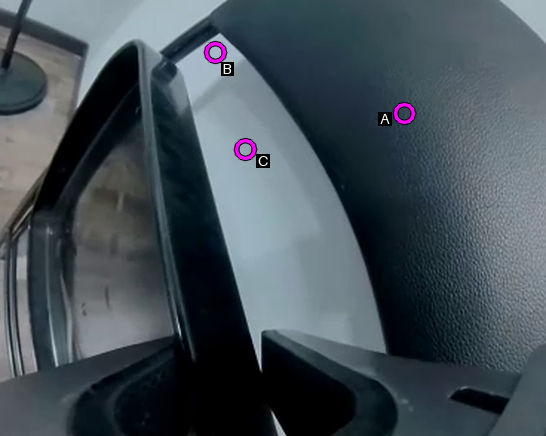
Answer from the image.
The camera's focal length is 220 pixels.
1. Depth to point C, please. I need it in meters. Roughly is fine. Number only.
0.25
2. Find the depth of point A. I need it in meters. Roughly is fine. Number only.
0.12
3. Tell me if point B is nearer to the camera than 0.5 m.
yes
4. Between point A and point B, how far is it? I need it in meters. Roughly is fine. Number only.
0.28
